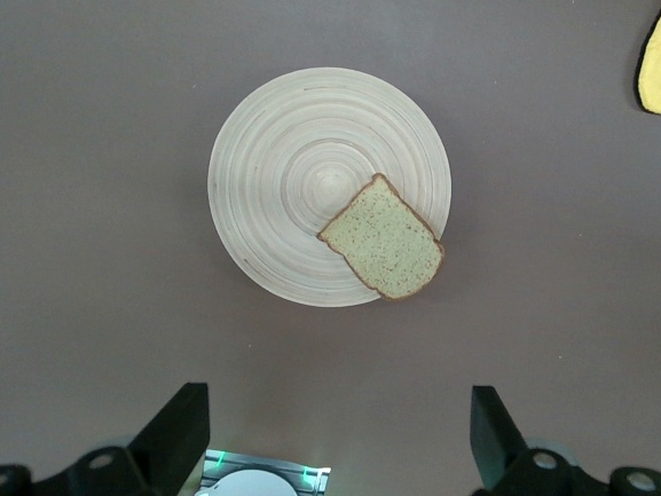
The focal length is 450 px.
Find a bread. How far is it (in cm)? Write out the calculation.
Position in the image: (383, 238)
Opposite edges: (349, 204), (428, 282)
Size in pixels = sqrt((428 - 349)^2 + (282 - 204)^2) = 111 px
Actual size: about 13.9 cm
Depth = focal length * actual size / size in pixels = 450 * 13.9 / 111 = 56.4 cm
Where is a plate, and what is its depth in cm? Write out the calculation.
Position in the image: (309, 138)
Opposite edges: (241, 267), (411, 100)
Size in pixels = sqrt((411 - 241)^2 + (267 - 100)^2) = 238 px
Actual size: about 29.9 cm
Depth = focal length * actual size / size in pixels = 450 * 29.9 / 238 = 56.5 cm
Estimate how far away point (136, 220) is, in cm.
58.2
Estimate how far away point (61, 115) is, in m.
0.542
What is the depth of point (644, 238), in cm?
61.5
